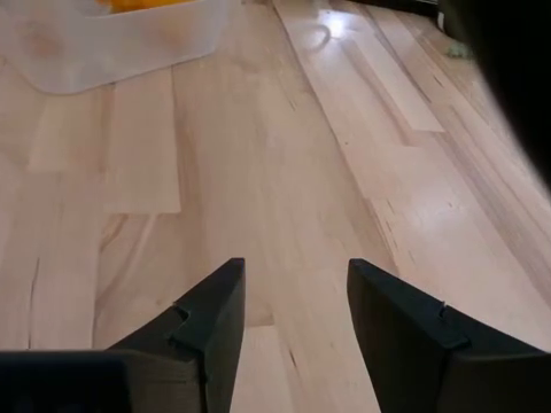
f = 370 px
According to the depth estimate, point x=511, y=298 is 10.0 inches from the camera.
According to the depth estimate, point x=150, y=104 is 11.4 inches from the camera.
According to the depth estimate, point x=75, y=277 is 7.3 inches from the camera.
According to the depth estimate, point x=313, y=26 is 18.6 inches from the camera.
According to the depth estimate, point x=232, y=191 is 10.0 inches from the camera.
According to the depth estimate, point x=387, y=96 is 15.7 inches from the camera.
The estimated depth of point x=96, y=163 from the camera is 9.3 inches.
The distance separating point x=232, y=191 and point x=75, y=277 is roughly 4.3 inches.
